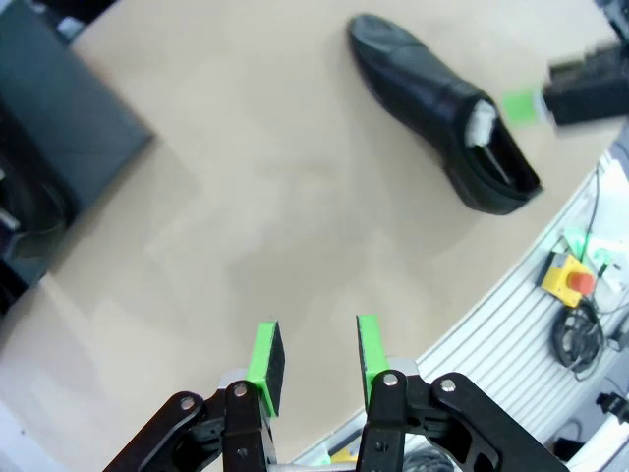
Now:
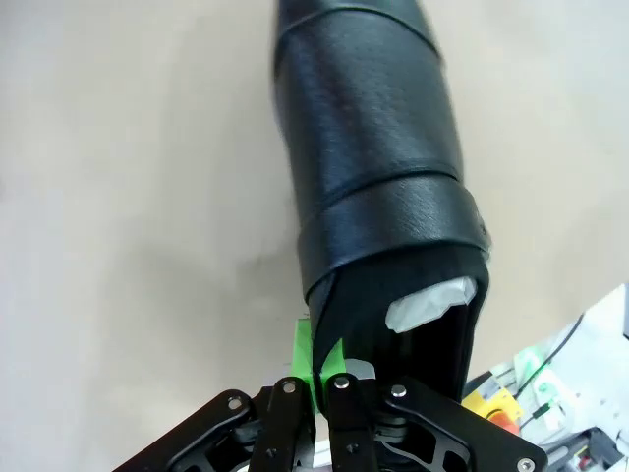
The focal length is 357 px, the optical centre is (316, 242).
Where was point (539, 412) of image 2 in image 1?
[600, 272]
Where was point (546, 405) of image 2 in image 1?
[604, 264]
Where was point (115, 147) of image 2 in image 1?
[304, 132]
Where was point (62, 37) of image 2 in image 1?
[234, 72]
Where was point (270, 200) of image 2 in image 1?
[406, 141]
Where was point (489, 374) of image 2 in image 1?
[554, 253]
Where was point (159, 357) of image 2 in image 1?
[361, 272]
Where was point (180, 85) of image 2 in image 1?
[336, 88]
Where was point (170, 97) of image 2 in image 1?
[332, 97]
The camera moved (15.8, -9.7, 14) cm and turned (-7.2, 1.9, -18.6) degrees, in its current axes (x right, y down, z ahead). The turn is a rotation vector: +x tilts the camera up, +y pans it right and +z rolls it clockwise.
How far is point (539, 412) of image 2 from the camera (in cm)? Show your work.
Same point in image 1: (600, 272)
Lens distortion: too large to triangulate
Depth ~ 42.3 cm
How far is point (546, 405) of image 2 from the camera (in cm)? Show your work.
Same point in image 1: (604, 264)
Lens distortion: too large to triangulate
Depth ~ 41.6 cm
